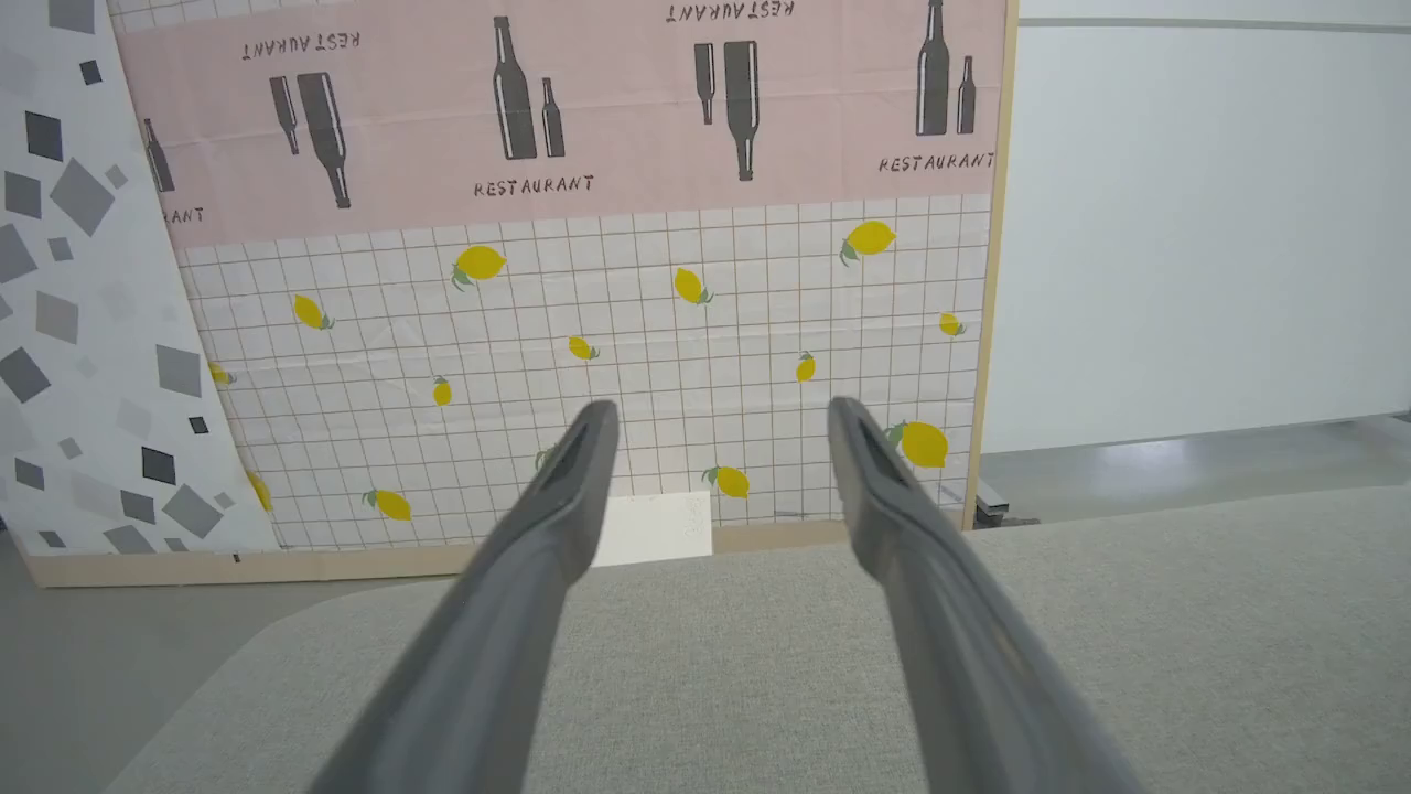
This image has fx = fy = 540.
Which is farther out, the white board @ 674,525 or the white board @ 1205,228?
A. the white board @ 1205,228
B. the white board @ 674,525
A.
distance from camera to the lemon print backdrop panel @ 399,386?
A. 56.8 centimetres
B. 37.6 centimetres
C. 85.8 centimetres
C.
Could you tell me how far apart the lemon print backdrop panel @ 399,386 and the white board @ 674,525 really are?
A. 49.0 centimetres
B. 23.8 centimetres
A.
